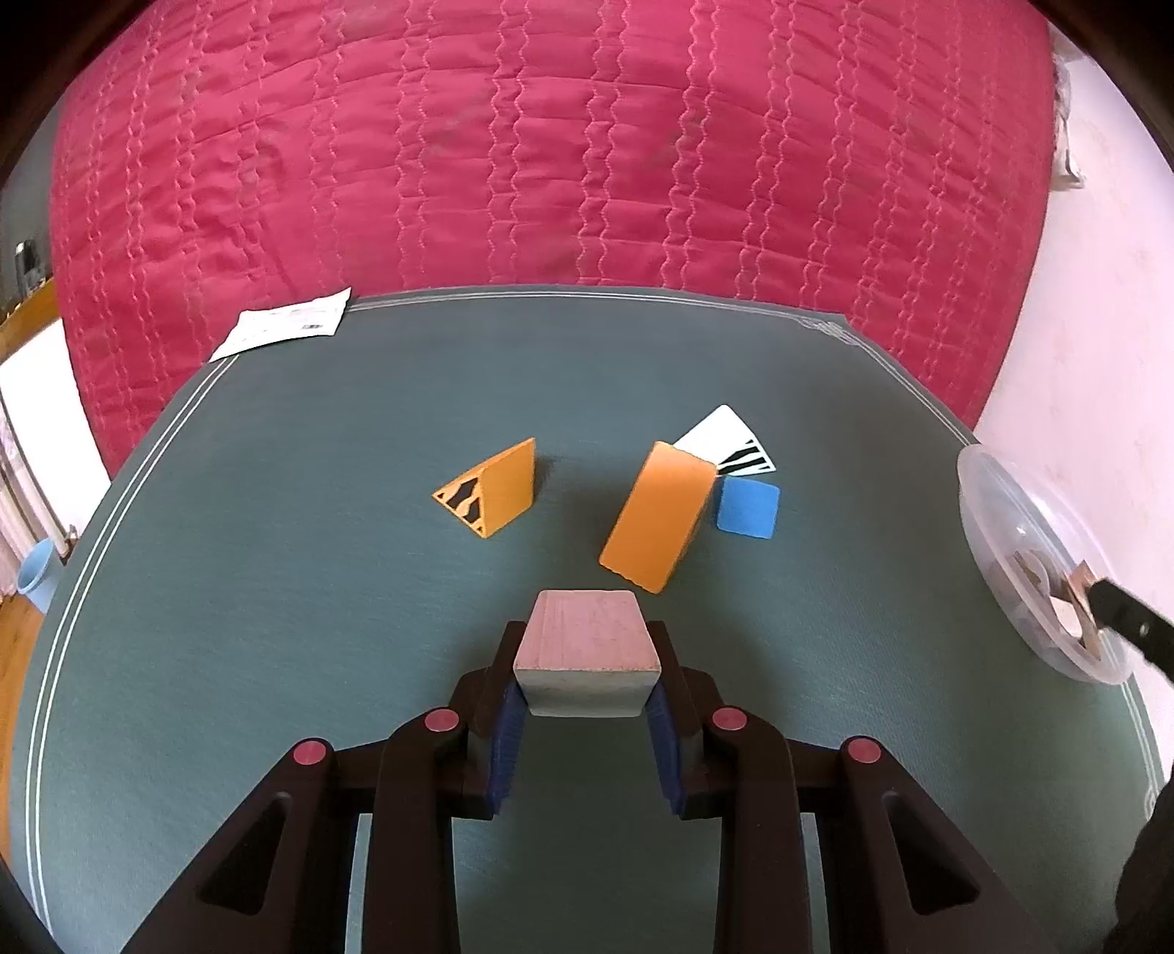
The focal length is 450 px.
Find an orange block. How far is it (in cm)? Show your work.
Position in the image: (654, 528)
Edge pixels: (630, 580), (689, 454)
Size in pixels = sqrt((689 - 630)^2 + (580 - 454)^2) = 139 px
True size: about 5.8 cm
Distance from the camera = focal length * true size / size in pixels = 450 * 5.8 / 139 = 18.8 cm
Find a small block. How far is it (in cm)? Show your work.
Position in the image: (748, 505)
Edge pixels: (742, 534), (752, 480)
Size in pixels = sqrt((752 - 742)^2 + (534 - 480)^2) = 55 px
True size: about 2.7 cm
Distance from the camera = focal length * true size / size in pixels = 450 * 2.7 / 55 = 22.1 cm
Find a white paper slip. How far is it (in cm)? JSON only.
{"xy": [320, 316], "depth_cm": 36.6}
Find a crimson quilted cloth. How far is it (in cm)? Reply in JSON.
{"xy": [629, 127], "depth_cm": 34.8}
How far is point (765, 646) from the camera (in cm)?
17.1
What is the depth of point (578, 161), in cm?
37.3
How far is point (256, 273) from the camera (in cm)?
36.5
